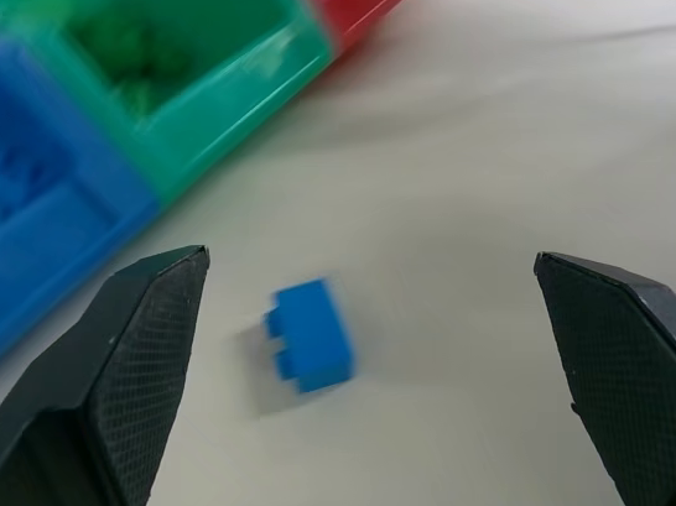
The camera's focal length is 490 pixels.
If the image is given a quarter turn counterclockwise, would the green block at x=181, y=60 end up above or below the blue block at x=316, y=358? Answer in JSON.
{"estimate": "below"}
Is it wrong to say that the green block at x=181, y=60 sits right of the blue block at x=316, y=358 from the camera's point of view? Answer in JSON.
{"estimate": "yes"}
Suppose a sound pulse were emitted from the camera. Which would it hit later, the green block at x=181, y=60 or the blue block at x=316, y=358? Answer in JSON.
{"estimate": "the green block"}
